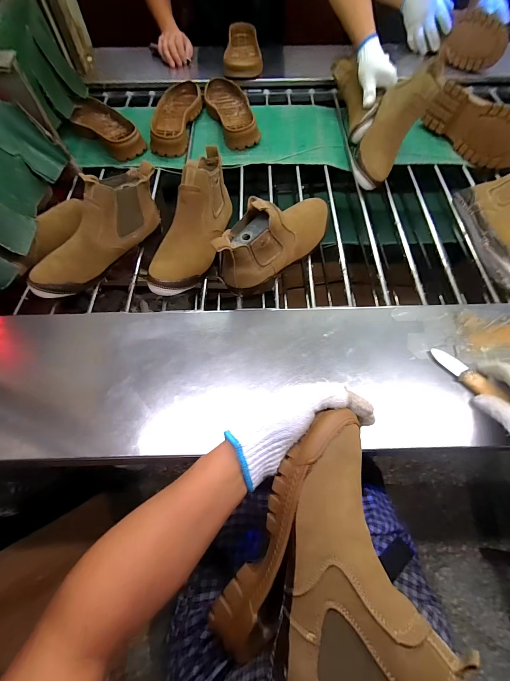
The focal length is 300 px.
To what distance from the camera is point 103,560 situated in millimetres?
271

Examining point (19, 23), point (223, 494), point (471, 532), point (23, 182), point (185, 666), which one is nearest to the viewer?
point (223, 494)

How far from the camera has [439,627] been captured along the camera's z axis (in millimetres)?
405

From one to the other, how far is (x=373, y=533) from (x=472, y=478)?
2.655 feet

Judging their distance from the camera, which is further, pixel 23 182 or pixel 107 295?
pixel 107 295

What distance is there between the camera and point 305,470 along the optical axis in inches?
12.33

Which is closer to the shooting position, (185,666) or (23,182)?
(185,666)

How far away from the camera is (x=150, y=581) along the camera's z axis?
0.888 ft

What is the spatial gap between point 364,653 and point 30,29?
128.1 centimetres

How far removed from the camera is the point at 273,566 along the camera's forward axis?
0.312m

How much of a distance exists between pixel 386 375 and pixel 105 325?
475mm

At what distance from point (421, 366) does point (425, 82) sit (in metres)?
0.604

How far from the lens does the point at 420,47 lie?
95.0 centimetres

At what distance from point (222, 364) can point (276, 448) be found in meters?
0.194

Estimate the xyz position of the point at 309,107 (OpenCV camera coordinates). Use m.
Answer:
(0.156, -0.669, 0.868)

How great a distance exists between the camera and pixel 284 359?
481mm

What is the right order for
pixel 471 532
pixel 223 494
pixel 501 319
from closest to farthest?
pixel 223 494
pixel 501 319
pixel 471 532

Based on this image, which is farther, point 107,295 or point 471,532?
point 471,532

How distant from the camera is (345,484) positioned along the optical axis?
1.019 feet

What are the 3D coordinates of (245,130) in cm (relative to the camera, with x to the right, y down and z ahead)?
(-2.6, -55.3, 79.5)

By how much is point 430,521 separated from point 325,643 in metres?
0.936

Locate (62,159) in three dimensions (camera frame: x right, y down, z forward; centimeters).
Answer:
(-41.3, -38.7, 64.7)

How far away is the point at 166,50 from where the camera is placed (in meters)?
0.919
